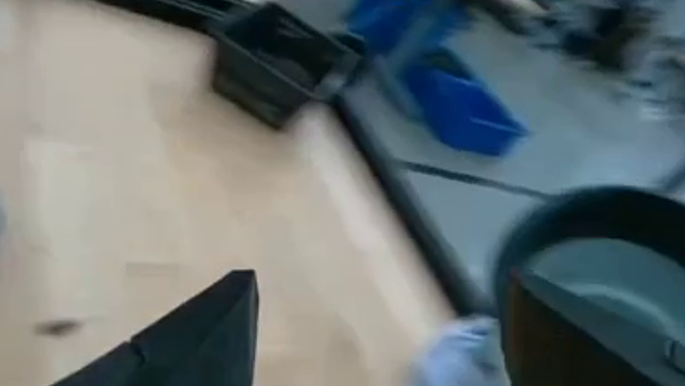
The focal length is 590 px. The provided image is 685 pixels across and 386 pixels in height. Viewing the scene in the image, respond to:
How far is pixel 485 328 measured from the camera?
1.302ft

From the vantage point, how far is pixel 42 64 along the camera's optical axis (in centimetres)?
42.0

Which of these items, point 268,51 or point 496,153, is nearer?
point 268,51

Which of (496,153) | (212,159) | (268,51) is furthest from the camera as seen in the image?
(496,153)

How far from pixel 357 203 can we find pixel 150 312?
238mm

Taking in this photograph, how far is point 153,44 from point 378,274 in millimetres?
289

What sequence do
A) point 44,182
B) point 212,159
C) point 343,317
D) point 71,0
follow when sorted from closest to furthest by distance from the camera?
point 44,182 < point 343,317 < point 212,159 < point 71,0

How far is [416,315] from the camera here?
44.0 cm

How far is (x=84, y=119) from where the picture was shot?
402mm

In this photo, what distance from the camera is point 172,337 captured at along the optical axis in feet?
0.246

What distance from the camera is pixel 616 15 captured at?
481.8 centimetres

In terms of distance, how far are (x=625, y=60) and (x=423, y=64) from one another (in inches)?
100.52

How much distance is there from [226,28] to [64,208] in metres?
0.243

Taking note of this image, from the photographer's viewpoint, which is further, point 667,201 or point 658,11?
point 658,11

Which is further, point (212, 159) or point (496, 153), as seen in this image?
point (496, 153)

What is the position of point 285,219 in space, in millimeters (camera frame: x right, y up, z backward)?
(-44, -20, -442)

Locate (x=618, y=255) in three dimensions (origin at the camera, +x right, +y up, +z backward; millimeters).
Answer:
(143, -33, -311)

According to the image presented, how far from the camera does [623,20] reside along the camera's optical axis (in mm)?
4813

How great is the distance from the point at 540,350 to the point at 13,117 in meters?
0.373

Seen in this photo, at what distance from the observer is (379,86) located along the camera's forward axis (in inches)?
127.23

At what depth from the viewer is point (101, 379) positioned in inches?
2.51

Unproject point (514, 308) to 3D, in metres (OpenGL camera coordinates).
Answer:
(0.028, -0.019, -0.099)

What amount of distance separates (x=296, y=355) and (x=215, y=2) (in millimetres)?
425
